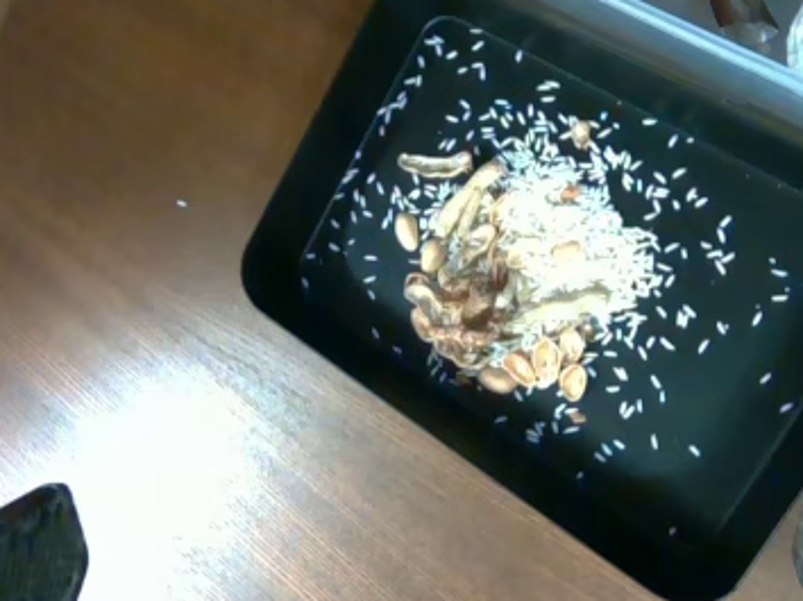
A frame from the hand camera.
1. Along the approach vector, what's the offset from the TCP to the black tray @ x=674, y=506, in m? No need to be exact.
In the gripper's forward direction, the gap from the tips to the black tray @ x=674, y=506 measures 0.18 metres.
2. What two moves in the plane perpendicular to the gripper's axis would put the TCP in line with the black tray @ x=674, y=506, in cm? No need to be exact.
Aligning the claw with the black tray @ x=674, y=506 in the tool frame takes 11 centimetres to the right and 18 centimetres down.
